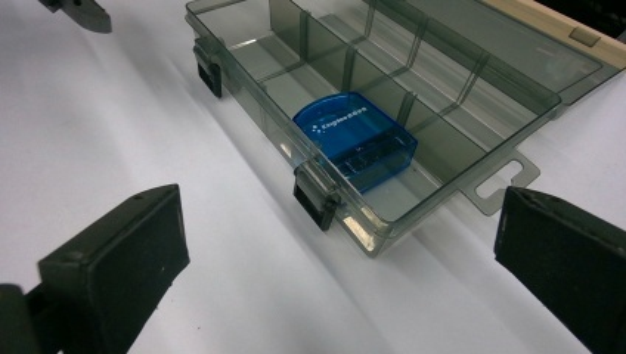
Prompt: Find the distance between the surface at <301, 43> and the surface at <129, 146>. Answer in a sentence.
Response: Between the surface at <301, 43> and the surface at <129, 146>, the distance is 135 mm.

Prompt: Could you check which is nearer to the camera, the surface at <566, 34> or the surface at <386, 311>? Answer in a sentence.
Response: From the camera's viewpoint, the closer of the surface at <566, 34> and the surface at <386, 311> is the surface at <386, 311>.

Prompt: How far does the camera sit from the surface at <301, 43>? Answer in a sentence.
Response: The range from the camera to the surface at <301, 43> is 231 mm.

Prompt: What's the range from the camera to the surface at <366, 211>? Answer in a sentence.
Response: The surface at <366, 211> has a depth from the camera of 129 mm.

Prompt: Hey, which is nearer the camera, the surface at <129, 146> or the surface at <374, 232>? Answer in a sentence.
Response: Between the surface at <129, 146> and the surface at <374, 232>, the one that comes first in depth is the surface at <374, 232>.

